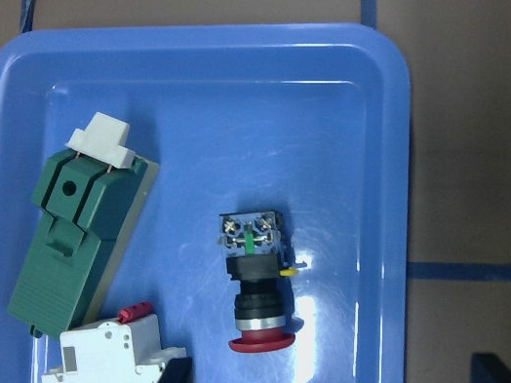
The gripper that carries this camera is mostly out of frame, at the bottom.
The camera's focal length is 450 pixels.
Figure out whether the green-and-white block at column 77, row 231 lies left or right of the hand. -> left
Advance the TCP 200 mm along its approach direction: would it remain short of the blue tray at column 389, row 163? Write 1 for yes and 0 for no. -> 0
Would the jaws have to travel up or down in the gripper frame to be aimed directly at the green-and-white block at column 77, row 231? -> up
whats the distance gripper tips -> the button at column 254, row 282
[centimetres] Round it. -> 11 cm
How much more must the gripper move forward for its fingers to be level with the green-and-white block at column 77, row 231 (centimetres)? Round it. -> 11 cm
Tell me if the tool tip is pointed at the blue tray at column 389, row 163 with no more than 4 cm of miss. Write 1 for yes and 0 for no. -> 0
